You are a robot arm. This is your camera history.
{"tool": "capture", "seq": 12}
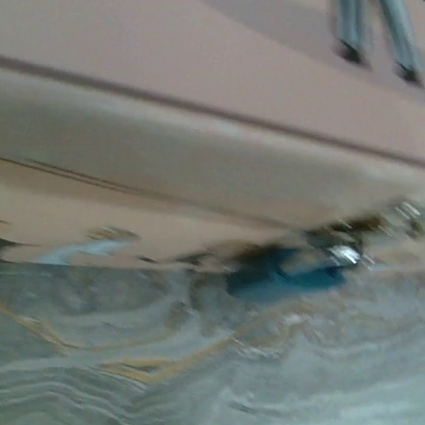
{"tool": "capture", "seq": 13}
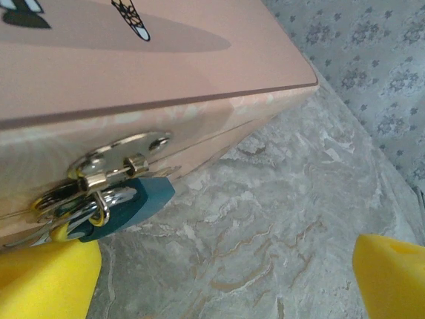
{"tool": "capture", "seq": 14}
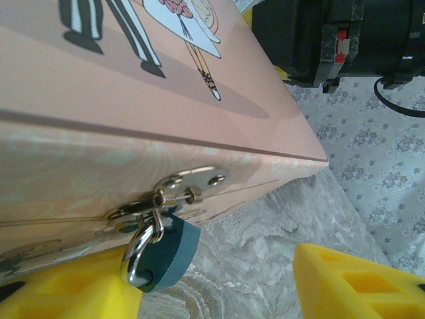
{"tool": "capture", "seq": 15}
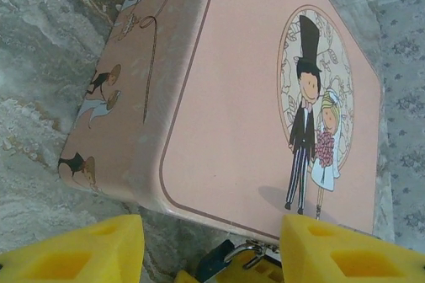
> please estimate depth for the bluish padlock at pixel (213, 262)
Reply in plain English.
It's roughly 23.7 cm from the lens.
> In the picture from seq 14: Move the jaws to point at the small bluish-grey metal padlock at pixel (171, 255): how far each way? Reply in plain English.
1.3 cm to the left and 1.9 cm up, roughly.
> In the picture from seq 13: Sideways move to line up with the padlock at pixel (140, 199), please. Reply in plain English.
That's 2.3 cm to the left.
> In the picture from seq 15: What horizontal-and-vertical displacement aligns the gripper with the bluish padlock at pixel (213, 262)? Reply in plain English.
0.2 cm to the right and 13.1 cm down in the gripper's frame.
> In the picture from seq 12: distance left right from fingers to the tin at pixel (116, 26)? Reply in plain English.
My estimate is 1.2 cm to the left.
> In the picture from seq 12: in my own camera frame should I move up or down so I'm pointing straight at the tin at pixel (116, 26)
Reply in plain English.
Move the hand up.
